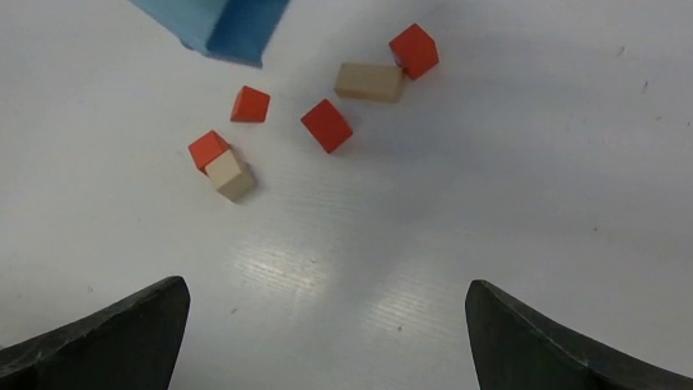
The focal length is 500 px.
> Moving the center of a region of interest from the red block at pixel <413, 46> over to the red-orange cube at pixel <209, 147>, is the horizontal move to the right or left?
left
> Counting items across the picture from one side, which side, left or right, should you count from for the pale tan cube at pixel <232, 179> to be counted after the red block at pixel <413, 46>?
right
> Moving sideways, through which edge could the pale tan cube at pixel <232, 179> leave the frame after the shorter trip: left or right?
left
